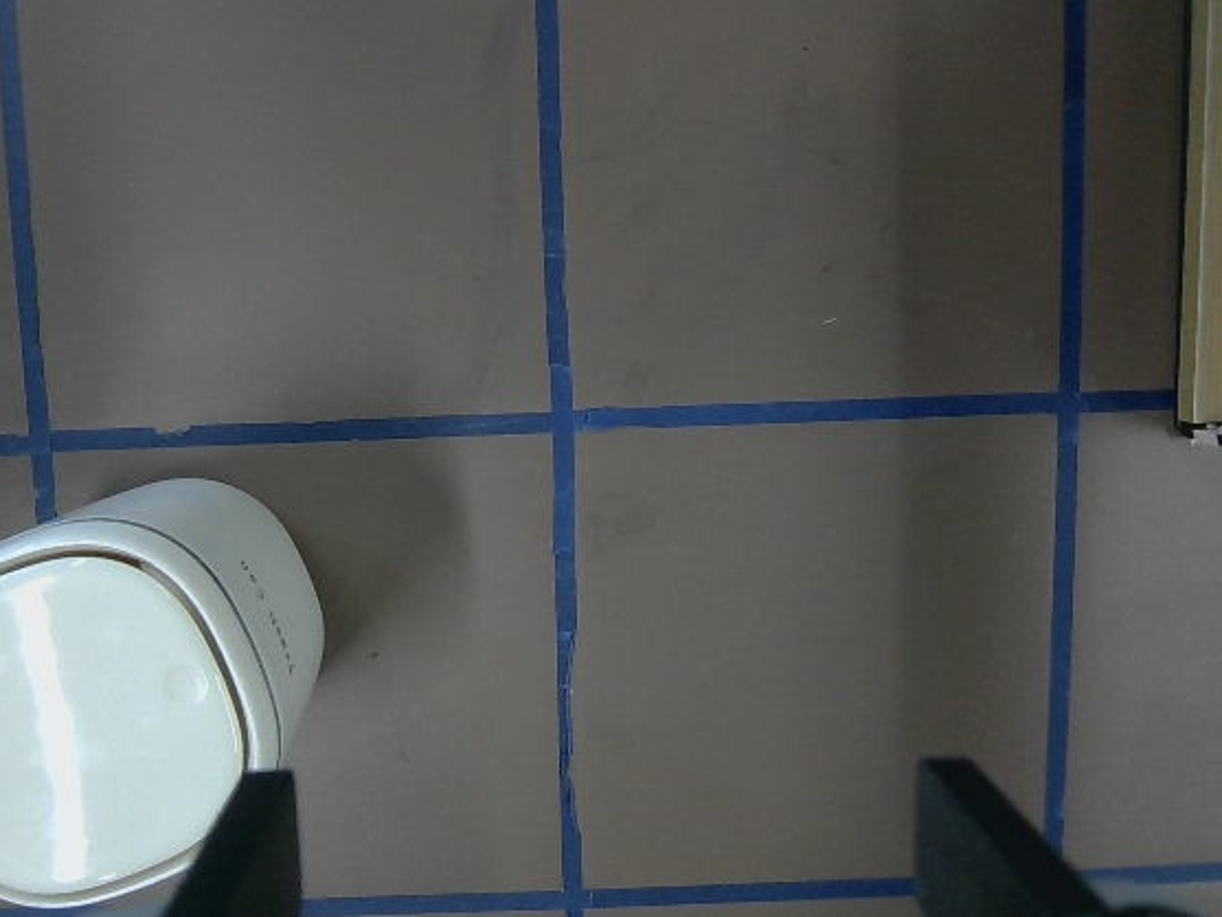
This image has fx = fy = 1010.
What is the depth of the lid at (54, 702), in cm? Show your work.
True size: about 11.6 cm
Endpoints: (3, 575), (124, 877)
Size in pixels = sqrt((124 - 3)^2 + (877 - 575)^2) = 325 px
Distance from the camera = focal length * true size / size in pixels = 1010 * 11.6 / 325 = 36.0 cm
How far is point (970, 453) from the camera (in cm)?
47.6
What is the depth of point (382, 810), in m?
0.496
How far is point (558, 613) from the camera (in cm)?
48.4
